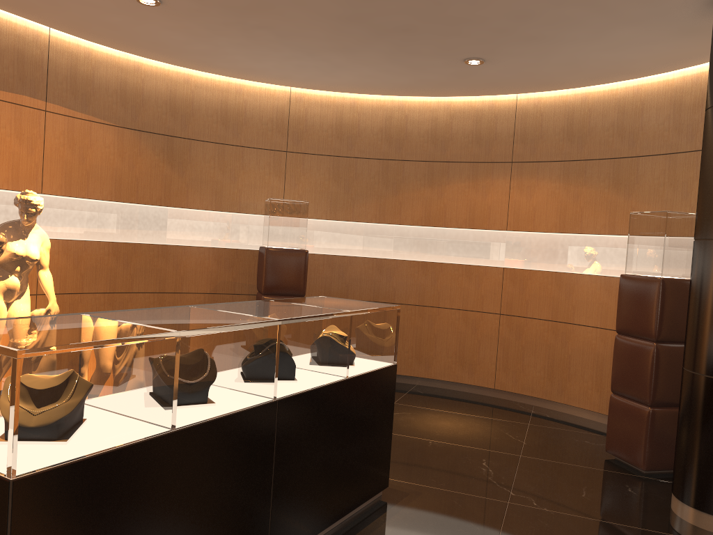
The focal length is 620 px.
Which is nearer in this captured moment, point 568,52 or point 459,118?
point 568,52

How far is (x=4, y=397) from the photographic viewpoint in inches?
70.5

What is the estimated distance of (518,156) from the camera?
6690 millimetres

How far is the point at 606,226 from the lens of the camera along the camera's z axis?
19.9 ft

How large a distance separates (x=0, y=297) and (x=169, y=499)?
128 inches

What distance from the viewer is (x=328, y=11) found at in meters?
4.61

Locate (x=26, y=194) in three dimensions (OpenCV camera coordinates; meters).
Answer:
(-2.53, -0.56, 4.73)

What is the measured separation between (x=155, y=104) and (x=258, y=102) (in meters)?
1.14

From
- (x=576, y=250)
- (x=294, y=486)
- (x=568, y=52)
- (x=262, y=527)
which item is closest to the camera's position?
(x=262, y=527)

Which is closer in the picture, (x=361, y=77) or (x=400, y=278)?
(x=361, y=77)

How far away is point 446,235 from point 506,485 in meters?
3.35

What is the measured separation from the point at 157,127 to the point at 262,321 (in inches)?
173

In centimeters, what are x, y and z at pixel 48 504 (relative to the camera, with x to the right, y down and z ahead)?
(-93, 72, 187)

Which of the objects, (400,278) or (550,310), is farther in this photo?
(400,278)

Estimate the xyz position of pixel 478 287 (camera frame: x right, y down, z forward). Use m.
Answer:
(1.37, 0.22, 6.91)

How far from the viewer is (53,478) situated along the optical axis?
74.1 inches

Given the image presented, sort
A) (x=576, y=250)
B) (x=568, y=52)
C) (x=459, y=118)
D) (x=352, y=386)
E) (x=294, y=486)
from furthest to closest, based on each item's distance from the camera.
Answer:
(x=459, y=118) → (x=576, y=250) → (x=568, y=52) → (x=352, y=386) → (x=294, y=486)

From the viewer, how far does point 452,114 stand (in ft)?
23.0

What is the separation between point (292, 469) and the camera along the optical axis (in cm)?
300

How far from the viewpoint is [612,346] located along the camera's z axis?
5.97m

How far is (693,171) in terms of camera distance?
536cm

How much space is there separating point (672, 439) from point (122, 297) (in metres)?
5.16

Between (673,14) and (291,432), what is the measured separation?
3764 mm
